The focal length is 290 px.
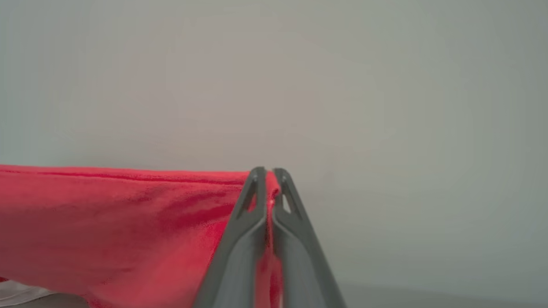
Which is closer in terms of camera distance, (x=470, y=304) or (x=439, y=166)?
(x=439, y=166)

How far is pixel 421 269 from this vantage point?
1.178ft

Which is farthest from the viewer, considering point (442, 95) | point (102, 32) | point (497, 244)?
point (497, 244)

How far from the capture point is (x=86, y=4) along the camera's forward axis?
26.1 centimetres

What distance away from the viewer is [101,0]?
0.256 meters

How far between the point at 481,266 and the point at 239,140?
317 mm

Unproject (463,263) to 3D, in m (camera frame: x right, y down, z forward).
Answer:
(0.223, 0.129, 0.340)

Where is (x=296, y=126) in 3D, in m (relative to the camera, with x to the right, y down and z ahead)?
(0.022, -0.027, 0.288)

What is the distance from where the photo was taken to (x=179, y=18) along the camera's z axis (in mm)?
251

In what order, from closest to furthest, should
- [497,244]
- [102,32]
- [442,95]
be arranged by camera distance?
[442,95] < [102,32] < [497,244]

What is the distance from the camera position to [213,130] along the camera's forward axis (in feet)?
1.029

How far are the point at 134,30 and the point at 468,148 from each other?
33.3 centimetres

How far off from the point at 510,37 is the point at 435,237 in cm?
21.7

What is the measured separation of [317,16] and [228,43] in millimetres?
82

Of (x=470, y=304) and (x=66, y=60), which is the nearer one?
(x=66, y=60)

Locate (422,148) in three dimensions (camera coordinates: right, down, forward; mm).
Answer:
(139, -5, 273)

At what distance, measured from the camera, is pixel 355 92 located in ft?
0.840

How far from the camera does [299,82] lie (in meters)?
0.262

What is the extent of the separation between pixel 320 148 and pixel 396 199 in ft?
0.330

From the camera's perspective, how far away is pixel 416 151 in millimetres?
276

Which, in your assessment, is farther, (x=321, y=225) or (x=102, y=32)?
(x=321, y=225)

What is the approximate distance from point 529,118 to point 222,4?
0.894ft

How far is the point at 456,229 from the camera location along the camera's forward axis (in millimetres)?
316
